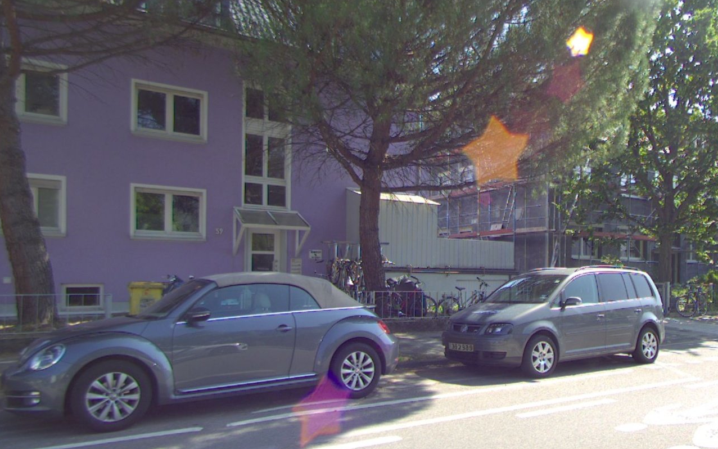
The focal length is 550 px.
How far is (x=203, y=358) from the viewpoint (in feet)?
19.2

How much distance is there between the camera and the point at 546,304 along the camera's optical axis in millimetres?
8036

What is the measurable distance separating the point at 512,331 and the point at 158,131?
12.1 meters

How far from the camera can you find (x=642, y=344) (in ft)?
29.6

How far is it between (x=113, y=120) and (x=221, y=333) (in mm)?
11676

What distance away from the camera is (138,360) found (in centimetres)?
567

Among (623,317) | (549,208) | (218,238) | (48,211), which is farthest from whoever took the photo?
(549,208)

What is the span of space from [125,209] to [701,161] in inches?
707

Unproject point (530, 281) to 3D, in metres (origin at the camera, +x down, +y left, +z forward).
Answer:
(0.99, -3.17, 9.91)

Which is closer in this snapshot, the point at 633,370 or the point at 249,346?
the point at 249,346

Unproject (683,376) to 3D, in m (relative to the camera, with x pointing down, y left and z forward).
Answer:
(2.02, -4.51, 7.08)

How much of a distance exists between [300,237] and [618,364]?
36.7ft

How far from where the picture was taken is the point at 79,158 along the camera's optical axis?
609 inches

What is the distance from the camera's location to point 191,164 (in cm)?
1666

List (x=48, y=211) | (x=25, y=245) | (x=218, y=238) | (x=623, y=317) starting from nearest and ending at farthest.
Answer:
(x=623, y=317)
(x=25, y=245)
(x=48, y=211)
(x=218, y=238)

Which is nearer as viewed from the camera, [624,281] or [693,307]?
[624,281]

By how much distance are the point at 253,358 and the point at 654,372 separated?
561 centimetres

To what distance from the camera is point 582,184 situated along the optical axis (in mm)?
20542

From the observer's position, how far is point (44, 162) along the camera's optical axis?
15.1 meters

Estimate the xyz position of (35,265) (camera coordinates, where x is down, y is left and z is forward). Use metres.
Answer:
(0.77, 5.88, 11.06)

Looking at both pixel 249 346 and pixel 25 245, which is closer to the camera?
pixel 249 346

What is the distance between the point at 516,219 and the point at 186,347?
2028 cm

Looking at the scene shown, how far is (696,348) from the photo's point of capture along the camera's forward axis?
31.9 feet
